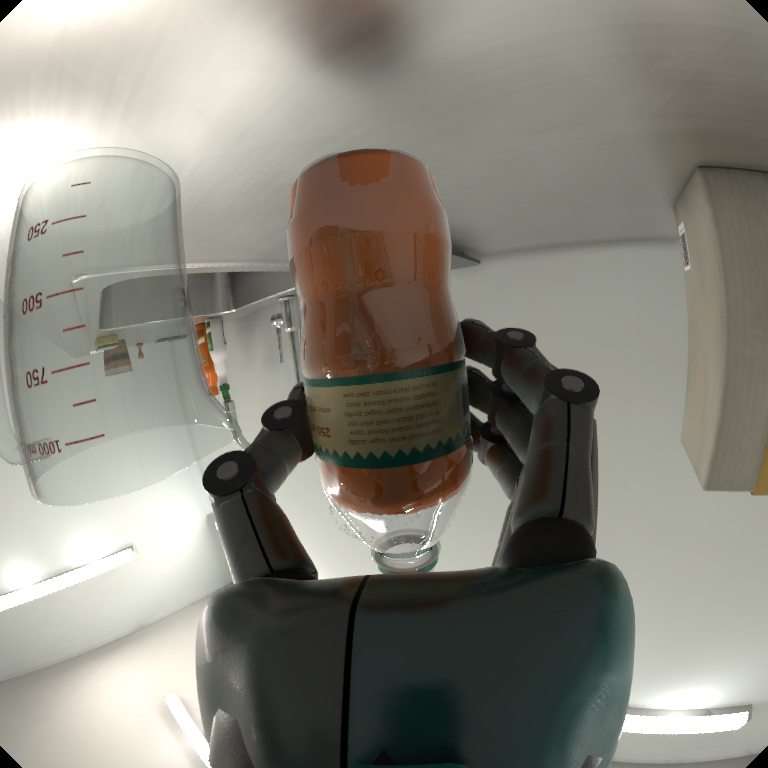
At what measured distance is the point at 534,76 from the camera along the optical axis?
74mm

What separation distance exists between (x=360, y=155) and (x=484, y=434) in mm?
103

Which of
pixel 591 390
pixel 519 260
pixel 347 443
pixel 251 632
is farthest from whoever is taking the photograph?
pixel 519 260

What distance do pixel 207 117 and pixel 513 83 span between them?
127 millimetres

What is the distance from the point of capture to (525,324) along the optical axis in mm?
461

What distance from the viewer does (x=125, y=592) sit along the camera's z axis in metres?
1.26

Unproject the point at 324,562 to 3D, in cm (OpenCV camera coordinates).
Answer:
(-21.8, 65.4, 102.7)

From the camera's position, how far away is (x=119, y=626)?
3.754 feet

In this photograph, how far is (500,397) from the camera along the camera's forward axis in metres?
0.10

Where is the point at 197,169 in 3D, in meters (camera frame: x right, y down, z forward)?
(-0.099, -0.114, 0.121)

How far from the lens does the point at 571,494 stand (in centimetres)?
4.4

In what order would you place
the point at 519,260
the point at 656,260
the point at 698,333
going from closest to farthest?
the point at 698,333 → the point at 656,260 → the point at 519,260

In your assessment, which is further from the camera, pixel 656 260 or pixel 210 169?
pixel 656 260

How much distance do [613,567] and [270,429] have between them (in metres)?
0.10

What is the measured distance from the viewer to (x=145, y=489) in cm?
149.6

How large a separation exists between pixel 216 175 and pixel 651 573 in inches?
30.99

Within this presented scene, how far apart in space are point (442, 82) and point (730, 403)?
25.1 centimetres

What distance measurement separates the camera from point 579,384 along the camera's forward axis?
0.07 metres

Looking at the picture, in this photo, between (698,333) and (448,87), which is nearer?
(448,87)

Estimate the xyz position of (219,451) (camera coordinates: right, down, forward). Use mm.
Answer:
(-830, 340, 1434)

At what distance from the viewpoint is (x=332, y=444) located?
9.2 centimetres

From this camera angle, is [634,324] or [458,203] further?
[634,324]

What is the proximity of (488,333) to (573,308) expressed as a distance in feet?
1.35
